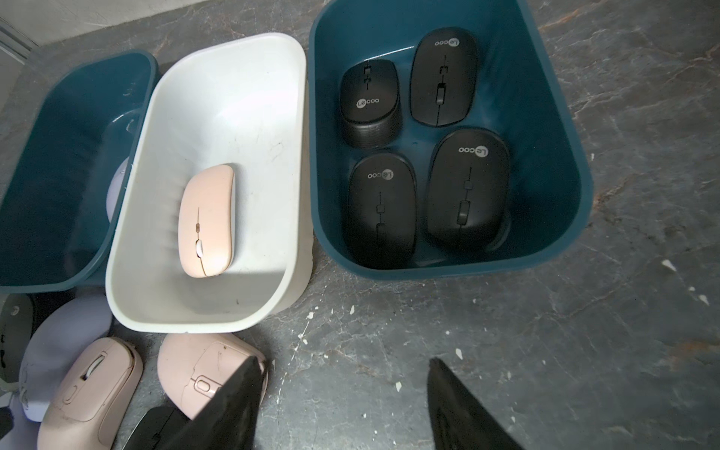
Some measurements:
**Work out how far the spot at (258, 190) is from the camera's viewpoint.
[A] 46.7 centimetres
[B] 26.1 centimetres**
B

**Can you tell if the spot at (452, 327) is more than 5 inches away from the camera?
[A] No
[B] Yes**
B

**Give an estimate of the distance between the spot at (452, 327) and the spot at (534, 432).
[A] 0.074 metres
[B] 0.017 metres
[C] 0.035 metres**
A

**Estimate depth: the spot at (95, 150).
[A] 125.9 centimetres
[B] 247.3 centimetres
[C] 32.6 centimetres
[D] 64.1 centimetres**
C

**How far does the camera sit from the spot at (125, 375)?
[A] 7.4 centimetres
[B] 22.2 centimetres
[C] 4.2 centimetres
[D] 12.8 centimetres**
B

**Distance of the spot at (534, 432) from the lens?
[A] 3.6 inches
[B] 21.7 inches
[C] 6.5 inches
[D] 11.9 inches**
C

